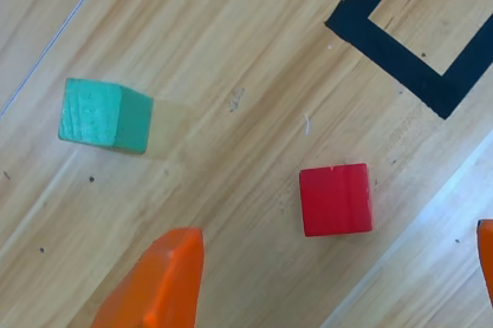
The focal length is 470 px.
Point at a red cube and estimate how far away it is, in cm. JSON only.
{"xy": [336, 199], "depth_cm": 27.1}
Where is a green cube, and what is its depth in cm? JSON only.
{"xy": [106, 116], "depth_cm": 29.1}
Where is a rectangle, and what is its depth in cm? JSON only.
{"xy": [390, 69], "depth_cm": 30.5}
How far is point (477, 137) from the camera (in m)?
0.298
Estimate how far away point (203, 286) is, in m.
0.328
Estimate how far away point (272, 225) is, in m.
0.319
